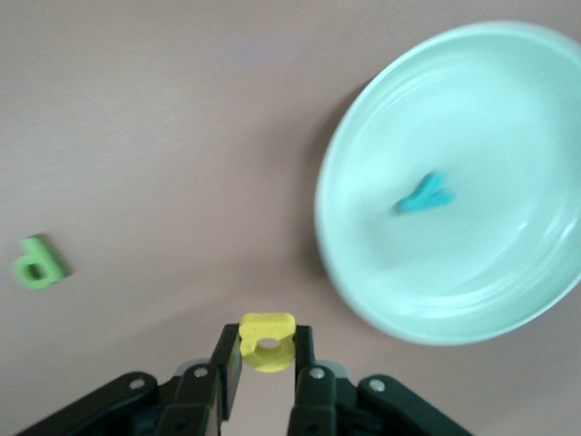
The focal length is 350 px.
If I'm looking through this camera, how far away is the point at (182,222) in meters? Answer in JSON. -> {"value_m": 0.230}
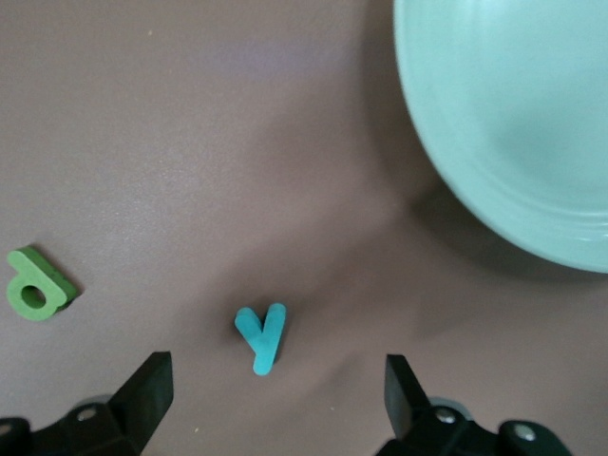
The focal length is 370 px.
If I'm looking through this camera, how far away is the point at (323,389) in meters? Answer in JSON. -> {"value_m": 0.186}
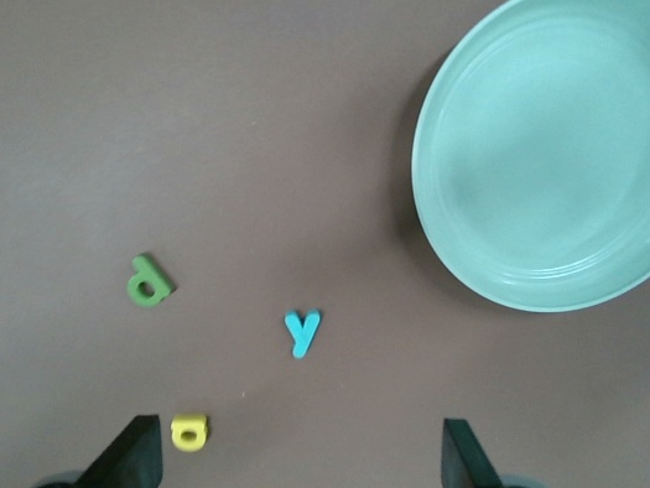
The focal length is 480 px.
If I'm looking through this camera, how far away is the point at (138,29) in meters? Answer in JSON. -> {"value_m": 0.283}
